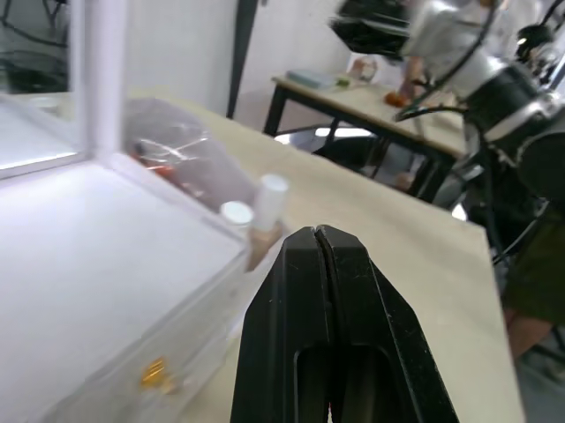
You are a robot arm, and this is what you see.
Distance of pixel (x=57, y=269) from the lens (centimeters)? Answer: approx. 15.2 cm
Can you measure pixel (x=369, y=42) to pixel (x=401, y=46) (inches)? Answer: approx. 1.1 in
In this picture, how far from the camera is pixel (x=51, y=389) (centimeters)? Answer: approx. 10.9 cm
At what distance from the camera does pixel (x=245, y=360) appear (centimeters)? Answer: approx. 5.9 cm
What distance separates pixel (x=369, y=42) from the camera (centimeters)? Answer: approx. 32.0 cm
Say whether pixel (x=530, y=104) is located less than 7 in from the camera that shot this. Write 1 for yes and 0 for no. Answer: 0
